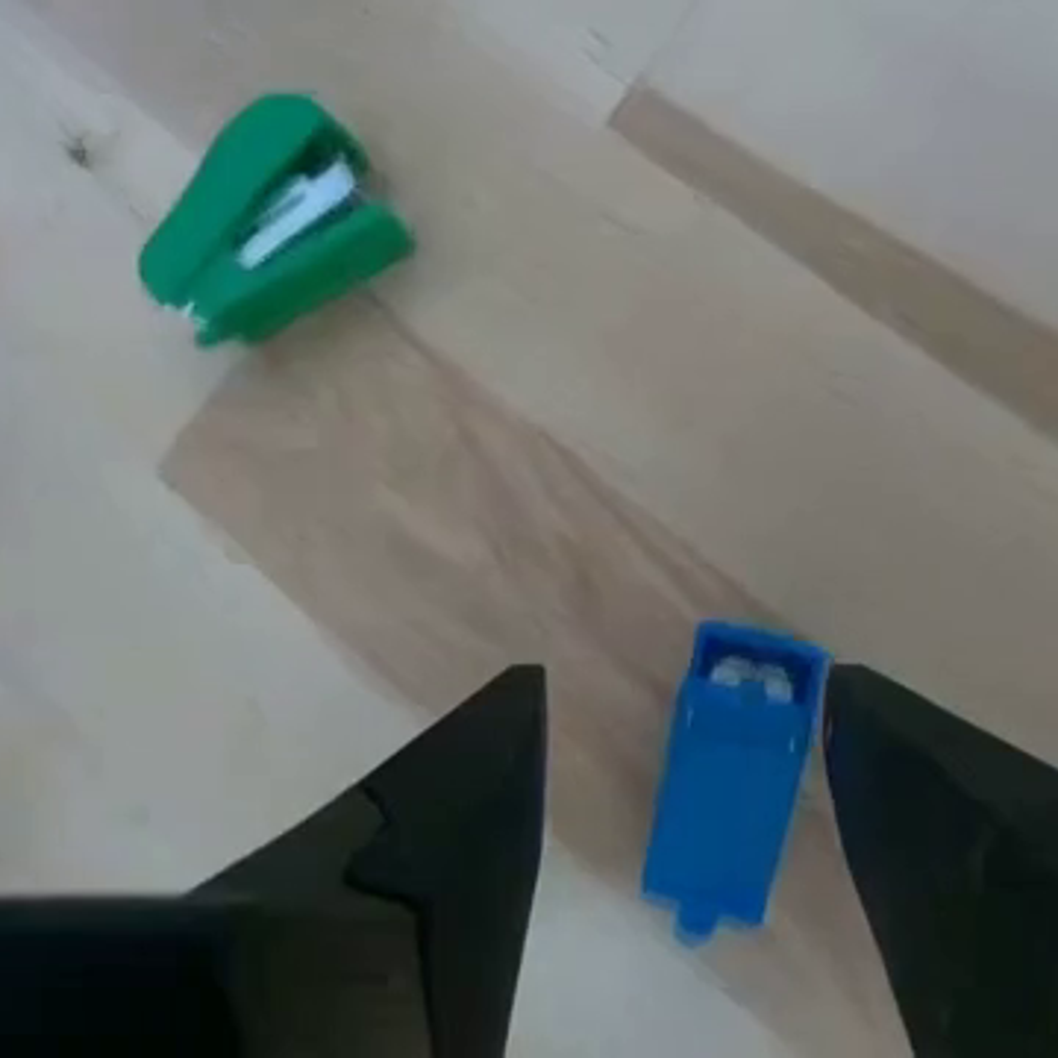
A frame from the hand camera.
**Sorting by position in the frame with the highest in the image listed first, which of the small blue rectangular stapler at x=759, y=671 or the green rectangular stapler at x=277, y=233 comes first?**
the green rectangular stapler

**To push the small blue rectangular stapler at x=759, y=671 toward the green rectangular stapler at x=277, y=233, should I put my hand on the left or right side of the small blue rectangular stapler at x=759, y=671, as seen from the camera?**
right

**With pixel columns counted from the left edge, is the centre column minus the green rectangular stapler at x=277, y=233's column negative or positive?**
positive

